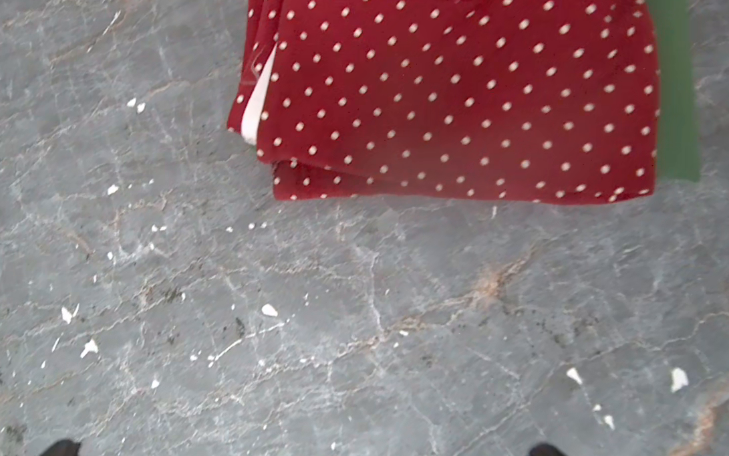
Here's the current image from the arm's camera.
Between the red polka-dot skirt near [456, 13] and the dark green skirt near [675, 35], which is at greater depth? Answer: the dark green skirt
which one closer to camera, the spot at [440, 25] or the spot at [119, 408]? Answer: the spot at [440, 25]
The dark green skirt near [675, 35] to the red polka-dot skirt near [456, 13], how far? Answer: 13.4 cm
